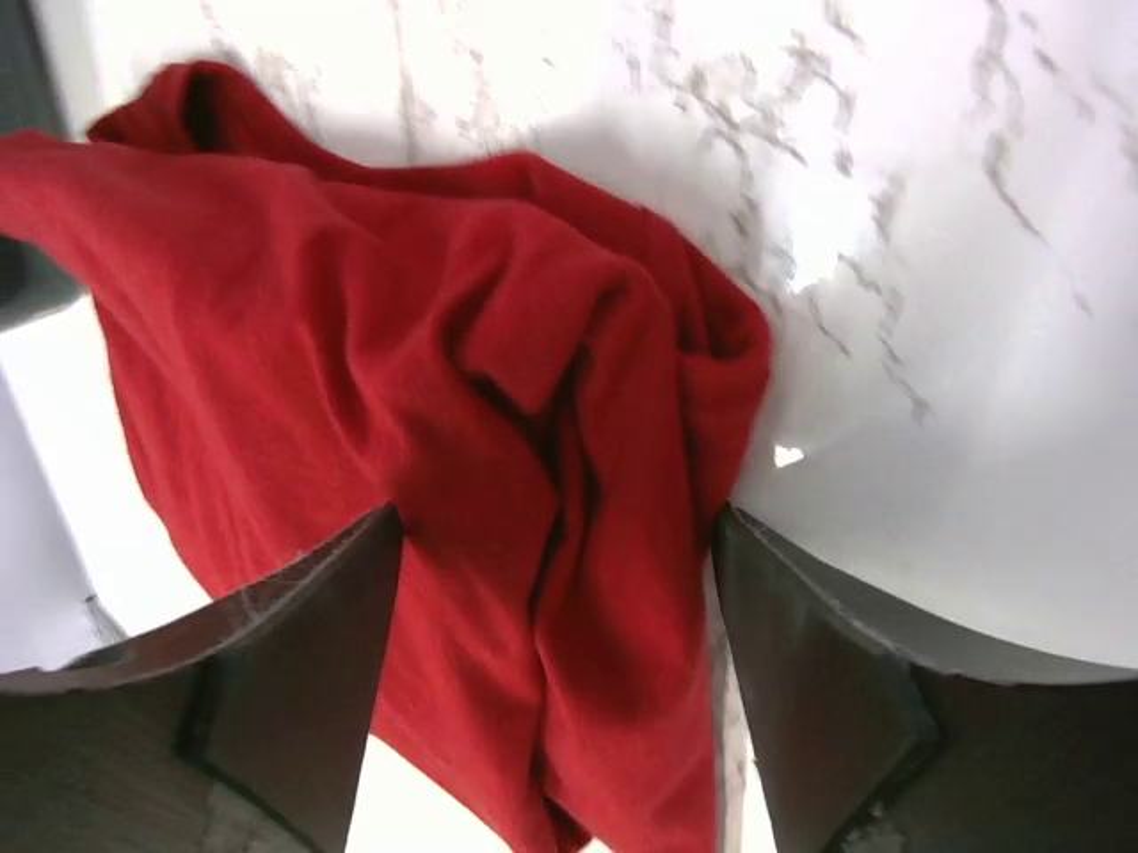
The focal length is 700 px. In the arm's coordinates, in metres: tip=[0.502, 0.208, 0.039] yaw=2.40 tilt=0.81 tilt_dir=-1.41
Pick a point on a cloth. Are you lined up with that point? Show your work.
Cloth: pixel (488, 345)
Where the gripper would land if it went straight down: (556, 525)
Offset right in the picture ≈ -0.001 m
Offset up in the picture ≈ 0.043 m
Picture right, in the arm's axes = (cos(yaw), sin(yaw)) = (cos(2.40), sin(2.40)) = (-0.737, 0.675)
Picture up, in the arm's axes = (-sin(yaw), cos(yaw)) = (-0.675, -0.737)
Move = offset right × picture right + offset up × picture up = -0.001 × (-0.737, 0.675) + 0.043 × (-0.675, -0.737) = (-0.028, -0.032) m
Target = tip + move = (0.502, 0.208) + (-0.028, -0.032) = (0.474, 0.176) m
Distance to move = √((-0.028)² + (-0.032)²) = 0.043 m
Lined up (within 0.02 m)? 0.043 ≥ 0.02, so no
